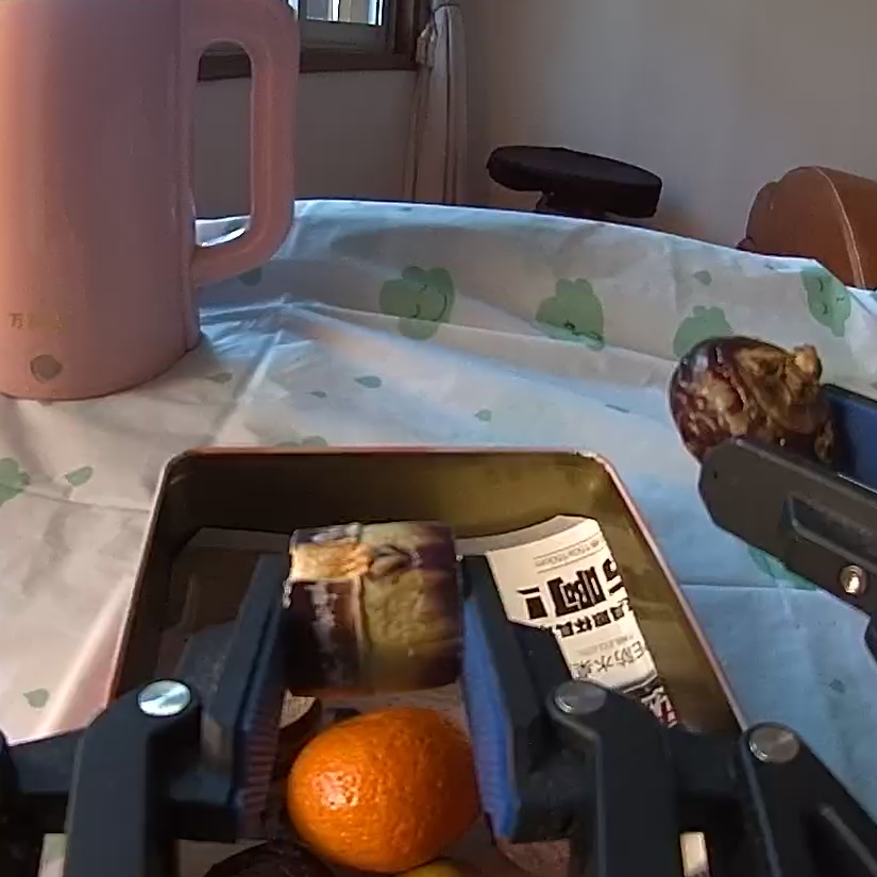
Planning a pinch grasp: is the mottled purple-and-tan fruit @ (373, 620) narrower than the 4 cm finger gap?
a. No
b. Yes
b
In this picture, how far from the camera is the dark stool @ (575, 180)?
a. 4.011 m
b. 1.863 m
b
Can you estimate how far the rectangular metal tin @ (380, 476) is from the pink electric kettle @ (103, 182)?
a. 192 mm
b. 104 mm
a
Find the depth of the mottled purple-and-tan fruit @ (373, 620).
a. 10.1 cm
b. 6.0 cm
a
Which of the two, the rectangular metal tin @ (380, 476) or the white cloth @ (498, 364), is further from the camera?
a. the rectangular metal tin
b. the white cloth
b
